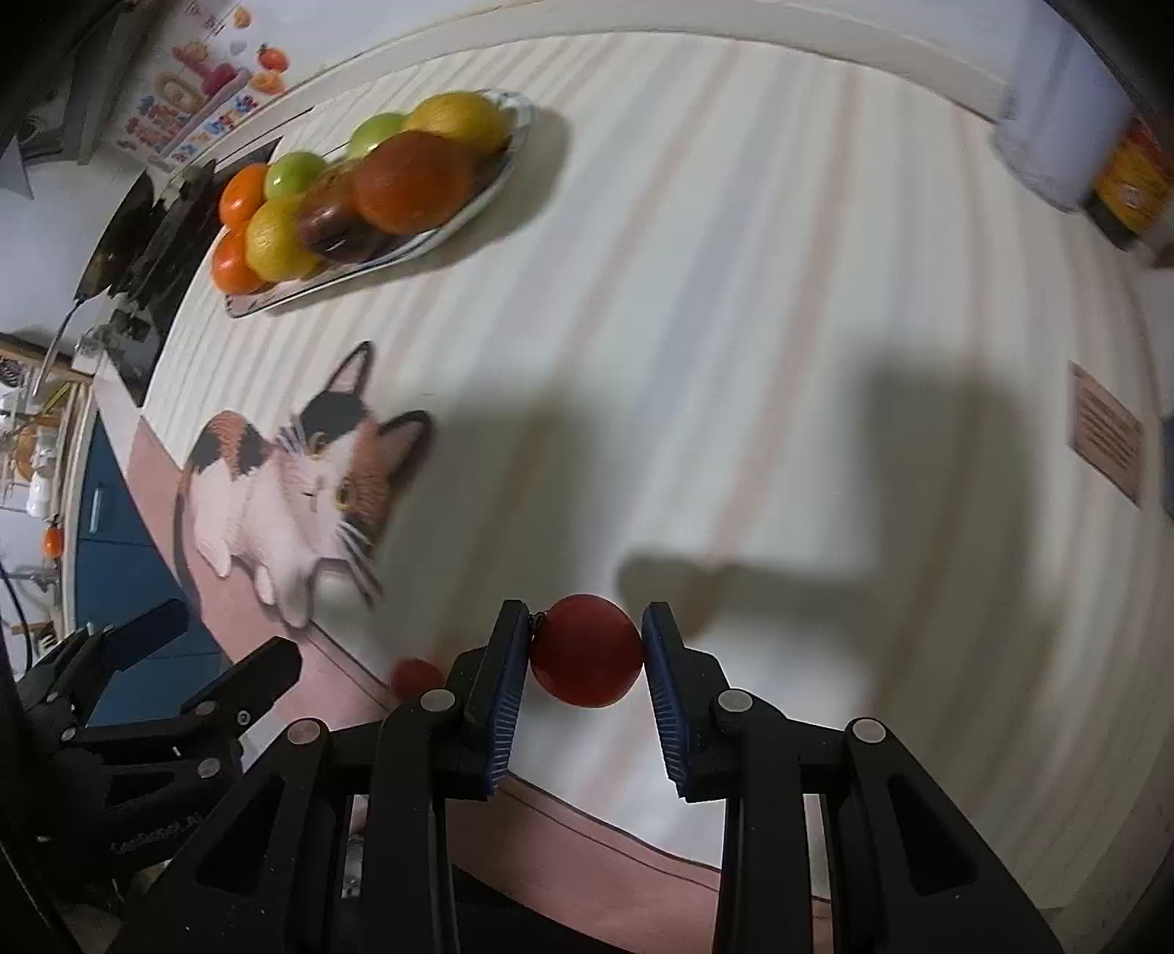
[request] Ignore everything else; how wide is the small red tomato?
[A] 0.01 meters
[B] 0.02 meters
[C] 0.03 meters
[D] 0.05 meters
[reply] [C] 0.03 meters
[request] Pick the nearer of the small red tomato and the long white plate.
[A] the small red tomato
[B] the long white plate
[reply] [A] the small red tomato
